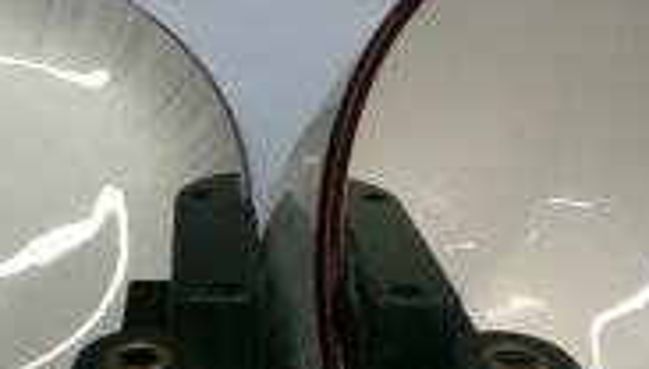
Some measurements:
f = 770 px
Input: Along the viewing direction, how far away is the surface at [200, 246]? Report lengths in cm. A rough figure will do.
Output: 9 cm
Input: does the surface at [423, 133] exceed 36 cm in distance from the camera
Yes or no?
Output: no
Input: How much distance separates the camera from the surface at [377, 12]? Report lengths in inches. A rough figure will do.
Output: 13 in
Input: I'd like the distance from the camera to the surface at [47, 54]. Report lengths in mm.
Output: 262 mm
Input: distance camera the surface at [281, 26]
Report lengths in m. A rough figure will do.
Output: 0.32 m
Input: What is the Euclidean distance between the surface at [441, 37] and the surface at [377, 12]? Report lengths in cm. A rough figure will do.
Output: 21 cm
